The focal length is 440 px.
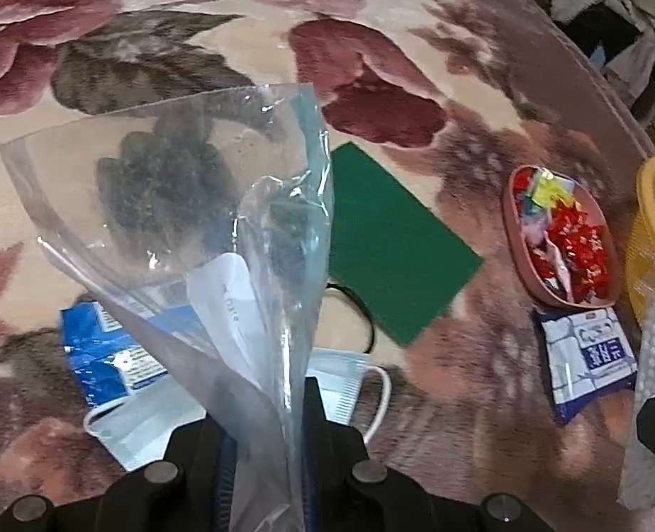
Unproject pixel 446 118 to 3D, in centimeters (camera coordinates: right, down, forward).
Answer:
(13.0, -15.6, 43.7)

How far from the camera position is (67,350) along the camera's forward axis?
23.0cm

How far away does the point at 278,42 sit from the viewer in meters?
0.456

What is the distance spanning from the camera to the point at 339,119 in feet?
1.342

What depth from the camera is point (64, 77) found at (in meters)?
0.401

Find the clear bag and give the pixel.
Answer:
[203, 234]

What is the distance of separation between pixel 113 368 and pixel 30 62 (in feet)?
1.436

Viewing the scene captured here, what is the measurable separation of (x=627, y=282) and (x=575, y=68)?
1.442 feet

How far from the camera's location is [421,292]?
30.6 centimetres

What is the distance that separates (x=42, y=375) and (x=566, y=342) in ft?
1.256

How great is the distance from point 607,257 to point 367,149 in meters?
0.262

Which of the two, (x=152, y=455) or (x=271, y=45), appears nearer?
(x=152, y=455)

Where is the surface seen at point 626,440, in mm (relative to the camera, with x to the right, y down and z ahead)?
(259, 141, 284)

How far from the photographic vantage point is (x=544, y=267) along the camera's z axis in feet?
1.109

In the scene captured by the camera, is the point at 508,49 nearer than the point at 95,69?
No

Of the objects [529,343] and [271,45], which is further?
[271,45]

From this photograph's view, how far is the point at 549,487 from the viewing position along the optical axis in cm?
25.3

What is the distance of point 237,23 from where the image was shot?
1.526ft
